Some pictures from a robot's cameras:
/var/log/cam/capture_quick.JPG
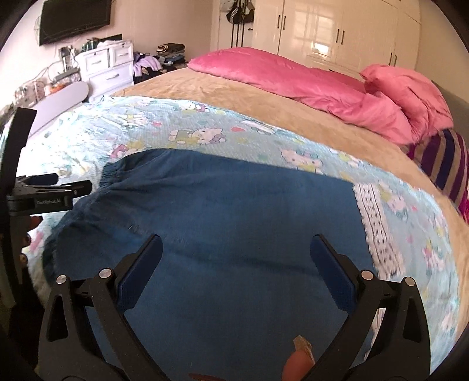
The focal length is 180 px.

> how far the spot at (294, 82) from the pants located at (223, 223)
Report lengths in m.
Around 0.733 meters
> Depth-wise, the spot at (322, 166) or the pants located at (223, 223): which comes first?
The pants located at (223, 223)
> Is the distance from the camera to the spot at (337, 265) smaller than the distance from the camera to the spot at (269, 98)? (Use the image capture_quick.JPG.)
Yes
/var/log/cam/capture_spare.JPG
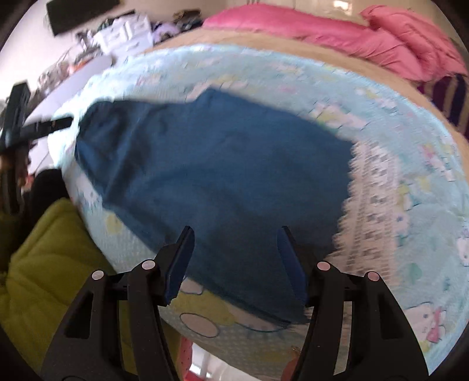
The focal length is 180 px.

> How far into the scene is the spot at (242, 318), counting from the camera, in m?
Around 0.114 meters
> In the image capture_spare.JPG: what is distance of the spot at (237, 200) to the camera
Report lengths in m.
Around 0.162 meters
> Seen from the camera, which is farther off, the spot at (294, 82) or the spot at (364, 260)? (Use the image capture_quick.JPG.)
The spot at (294, 82)
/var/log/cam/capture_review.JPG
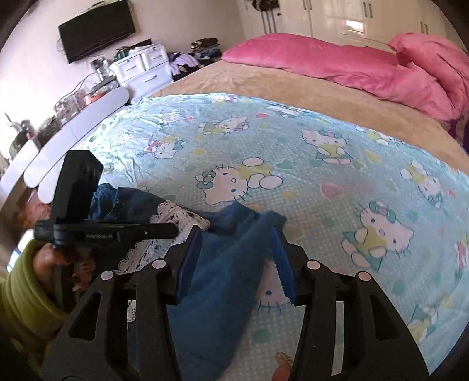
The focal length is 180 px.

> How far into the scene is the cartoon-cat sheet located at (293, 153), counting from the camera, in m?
Around 0.301 meters
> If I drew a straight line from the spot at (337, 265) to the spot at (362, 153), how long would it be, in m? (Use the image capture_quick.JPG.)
Around 0.487 meters
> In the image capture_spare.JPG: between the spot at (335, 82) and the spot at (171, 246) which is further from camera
The spot at (335, 82)
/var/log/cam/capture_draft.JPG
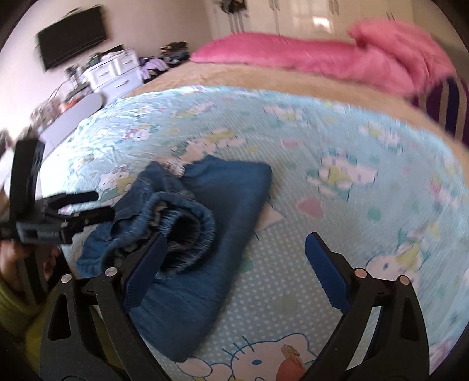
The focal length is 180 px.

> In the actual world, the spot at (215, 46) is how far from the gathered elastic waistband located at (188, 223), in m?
Around 1.283 meters
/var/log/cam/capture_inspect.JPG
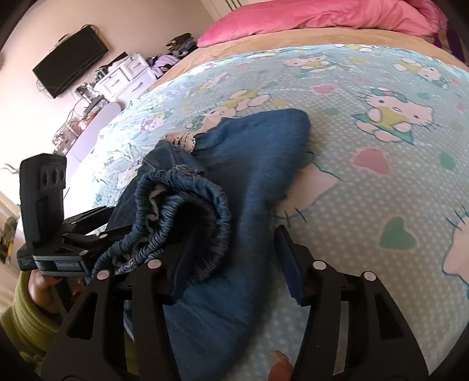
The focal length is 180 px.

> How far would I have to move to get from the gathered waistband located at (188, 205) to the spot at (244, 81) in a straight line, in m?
Around 0.276 meters
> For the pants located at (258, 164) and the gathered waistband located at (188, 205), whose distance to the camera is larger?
The pants
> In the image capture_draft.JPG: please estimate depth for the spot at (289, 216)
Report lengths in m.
Around 0.193 meters
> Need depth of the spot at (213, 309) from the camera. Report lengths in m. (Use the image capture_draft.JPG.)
Around 0.127 meters
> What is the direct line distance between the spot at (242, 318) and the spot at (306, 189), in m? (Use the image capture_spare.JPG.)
Around 0.125 meters
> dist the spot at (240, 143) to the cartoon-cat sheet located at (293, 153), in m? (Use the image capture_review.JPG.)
Around 0.106 meters
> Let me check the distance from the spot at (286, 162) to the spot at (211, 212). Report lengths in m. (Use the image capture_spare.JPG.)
Around 0.088 meters
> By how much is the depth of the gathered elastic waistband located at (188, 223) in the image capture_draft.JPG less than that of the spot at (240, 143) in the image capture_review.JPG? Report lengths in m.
0.185 meters
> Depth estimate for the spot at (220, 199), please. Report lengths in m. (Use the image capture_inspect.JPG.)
Around 0.107 meters
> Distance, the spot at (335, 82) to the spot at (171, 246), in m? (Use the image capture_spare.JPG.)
Around 0.418 meters
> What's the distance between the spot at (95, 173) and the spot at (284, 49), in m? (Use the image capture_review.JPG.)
Around 0.977 meters
